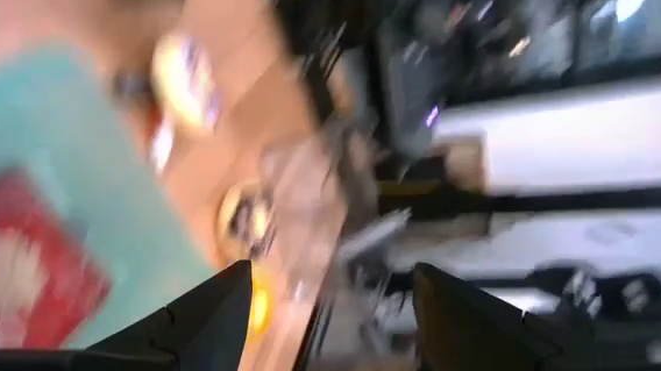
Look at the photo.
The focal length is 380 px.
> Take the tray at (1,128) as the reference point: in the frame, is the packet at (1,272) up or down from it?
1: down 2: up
1
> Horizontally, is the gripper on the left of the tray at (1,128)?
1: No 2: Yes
1
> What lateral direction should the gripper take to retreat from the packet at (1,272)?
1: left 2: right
2
